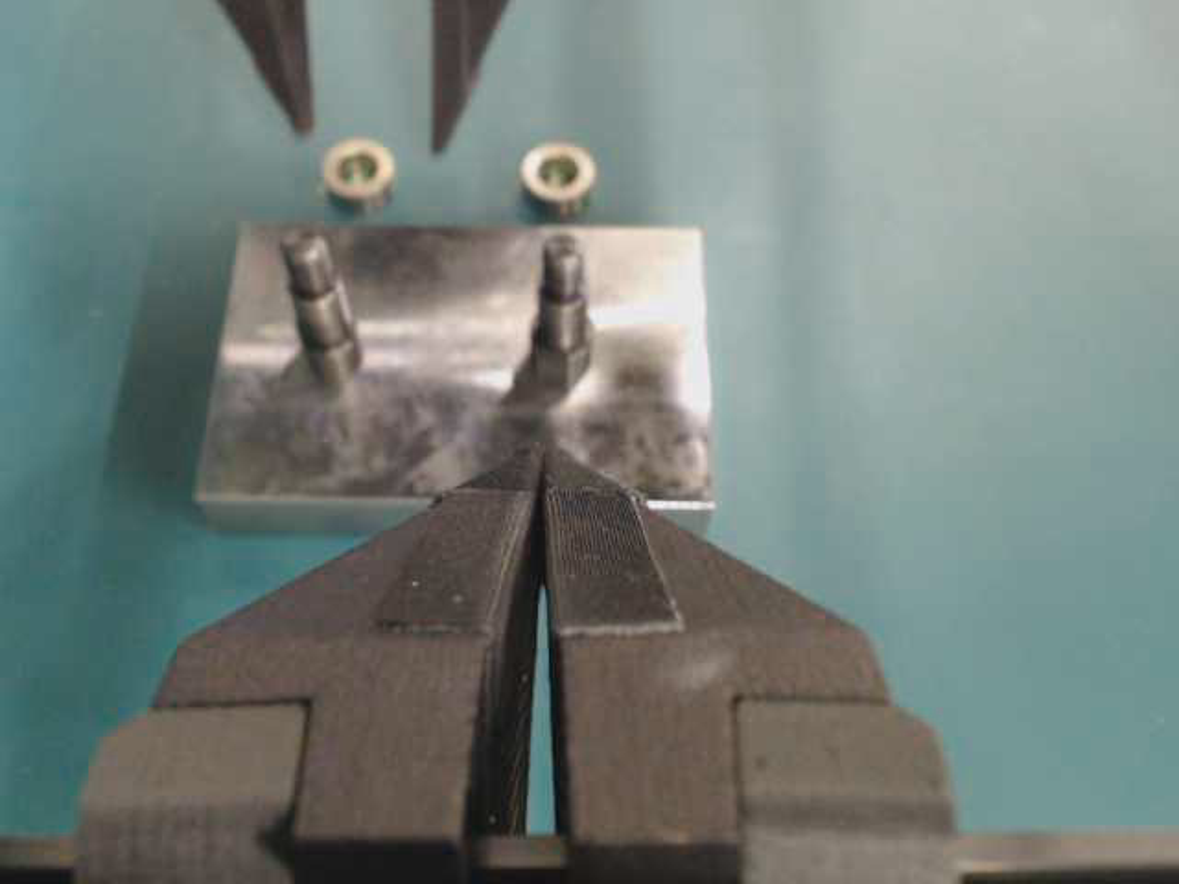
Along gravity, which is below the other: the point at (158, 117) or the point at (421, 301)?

the point at (158, 117)

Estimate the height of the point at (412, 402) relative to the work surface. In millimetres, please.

approximately 22 millimetres

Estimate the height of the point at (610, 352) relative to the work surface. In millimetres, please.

approximately 22 millimetres

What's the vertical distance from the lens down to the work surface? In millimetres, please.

approximately 322 millimetres

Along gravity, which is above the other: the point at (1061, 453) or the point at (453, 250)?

the point at (453, 250)

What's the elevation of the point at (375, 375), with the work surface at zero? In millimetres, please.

approximately 22 millimetres

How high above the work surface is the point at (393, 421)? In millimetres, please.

approximately 22 millimetres

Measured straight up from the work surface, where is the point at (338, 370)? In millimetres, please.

approximately 27 millimetres

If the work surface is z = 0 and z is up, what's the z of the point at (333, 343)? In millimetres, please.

approximately 39 millimetres

